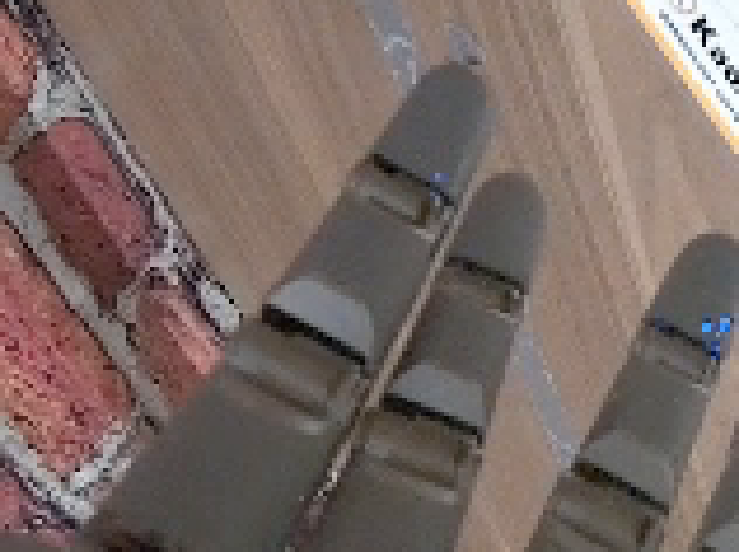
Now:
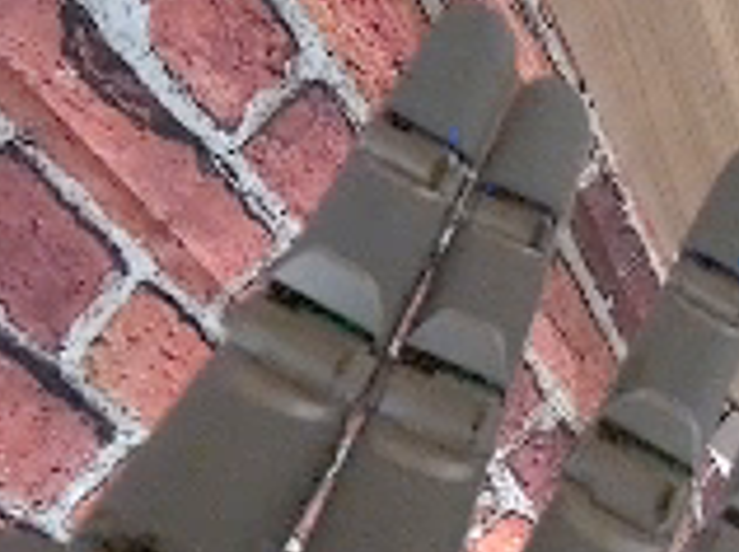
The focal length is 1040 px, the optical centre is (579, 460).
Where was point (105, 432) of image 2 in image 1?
out of view
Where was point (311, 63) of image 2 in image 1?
out of view
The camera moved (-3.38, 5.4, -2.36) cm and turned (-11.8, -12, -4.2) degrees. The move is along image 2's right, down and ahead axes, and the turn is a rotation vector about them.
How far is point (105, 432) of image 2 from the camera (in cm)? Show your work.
In image 1: out of view, so can't triangulate
Estimated depth ≈ 56.3 cm
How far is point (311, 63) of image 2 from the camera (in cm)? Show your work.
In image 1: out of view, so can't triangulate
Estimated depth ≈ 55.1 cm
